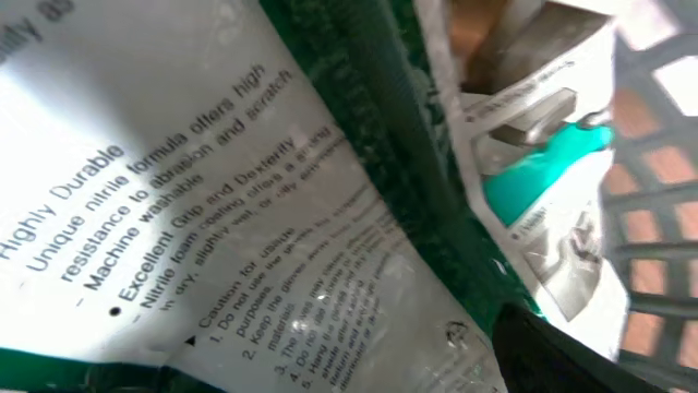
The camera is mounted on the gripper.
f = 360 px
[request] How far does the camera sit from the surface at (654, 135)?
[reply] 14.5 centimetres
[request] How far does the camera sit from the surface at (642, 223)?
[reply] 17.3 centimetres
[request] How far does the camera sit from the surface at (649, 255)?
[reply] 18.0 centimetres
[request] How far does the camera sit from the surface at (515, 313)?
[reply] 8.6 centimetres
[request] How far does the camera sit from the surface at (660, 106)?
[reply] 13.6 centimetres
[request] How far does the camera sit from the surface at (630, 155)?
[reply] 15.6 centimetres
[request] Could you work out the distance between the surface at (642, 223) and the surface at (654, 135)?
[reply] 5.1 centimetres
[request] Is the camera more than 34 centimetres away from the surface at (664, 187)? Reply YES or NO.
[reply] NO
